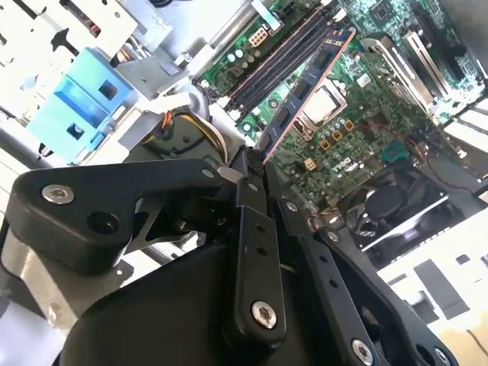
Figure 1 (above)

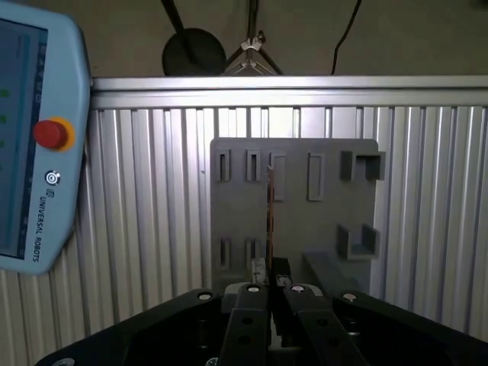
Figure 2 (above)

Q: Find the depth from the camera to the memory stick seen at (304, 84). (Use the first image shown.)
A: 15.8 centimeters
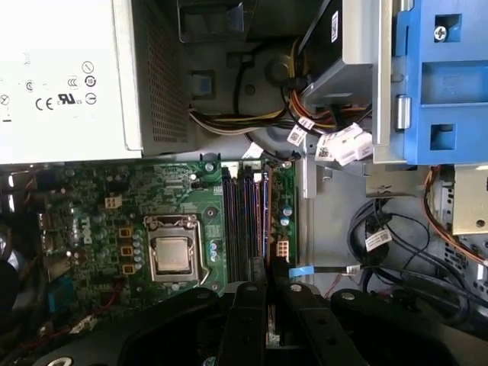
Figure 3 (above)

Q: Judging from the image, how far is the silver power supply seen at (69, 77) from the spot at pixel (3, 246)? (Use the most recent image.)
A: 14.5 centimeters
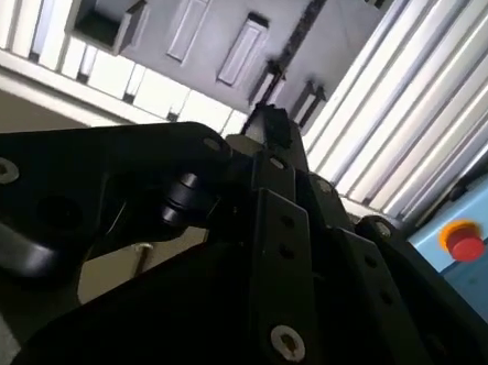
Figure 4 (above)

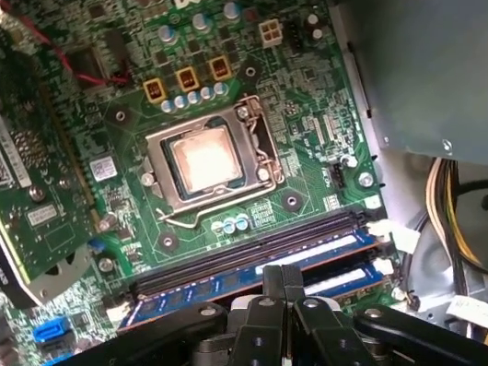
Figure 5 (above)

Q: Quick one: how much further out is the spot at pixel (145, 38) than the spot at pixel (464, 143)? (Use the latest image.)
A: 7.0 centimeters
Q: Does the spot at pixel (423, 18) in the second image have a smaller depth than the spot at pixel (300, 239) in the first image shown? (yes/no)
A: no
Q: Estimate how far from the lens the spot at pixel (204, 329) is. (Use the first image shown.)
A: 6.2 centimeters
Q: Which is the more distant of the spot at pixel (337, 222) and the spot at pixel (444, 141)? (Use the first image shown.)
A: the spot at pixel (337, 222)
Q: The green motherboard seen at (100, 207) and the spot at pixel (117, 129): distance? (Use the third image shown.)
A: 17.1 centimeters
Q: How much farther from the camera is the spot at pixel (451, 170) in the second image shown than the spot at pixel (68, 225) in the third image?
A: 9.2 centimeters
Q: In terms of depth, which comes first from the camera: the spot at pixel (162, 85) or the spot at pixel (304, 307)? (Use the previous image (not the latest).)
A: the spot at pixel (304, 307)
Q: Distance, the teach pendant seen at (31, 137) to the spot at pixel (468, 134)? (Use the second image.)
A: 52.2 centimeters
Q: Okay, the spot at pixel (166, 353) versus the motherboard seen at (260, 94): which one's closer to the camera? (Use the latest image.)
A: the spot at pixel (166, 353)
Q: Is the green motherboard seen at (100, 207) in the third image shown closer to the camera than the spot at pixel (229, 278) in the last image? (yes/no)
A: no
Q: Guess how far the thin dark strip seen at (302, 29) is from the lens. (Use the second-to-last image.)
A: 31.7 centimeters
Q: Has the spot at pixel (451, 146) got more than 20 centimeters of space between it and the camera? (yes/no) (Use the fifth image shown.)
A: no
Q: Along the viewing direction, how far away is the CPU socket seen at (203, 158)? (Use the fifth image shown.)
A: 19.9 centimeters
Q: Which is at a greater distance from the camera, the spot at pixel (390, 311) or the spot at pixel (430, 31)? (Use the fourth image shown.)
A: the spot at pixel (430, 31)
